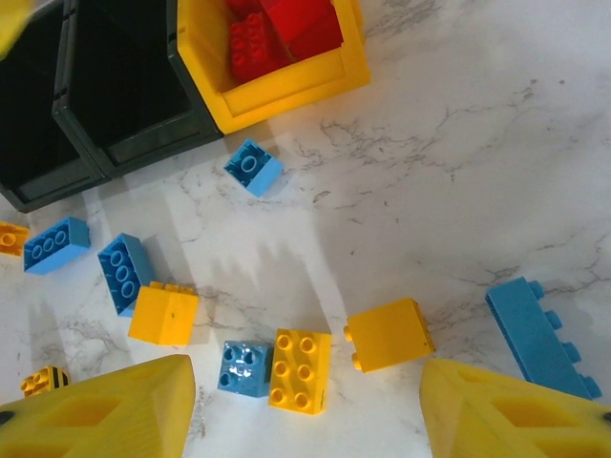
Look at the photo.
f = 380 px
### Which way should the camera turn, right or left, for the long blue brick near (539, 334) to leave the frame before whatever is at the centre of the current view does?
Left.

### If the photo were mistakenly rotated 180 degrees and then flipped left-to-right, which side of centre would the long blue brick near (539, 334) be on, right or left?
Right.

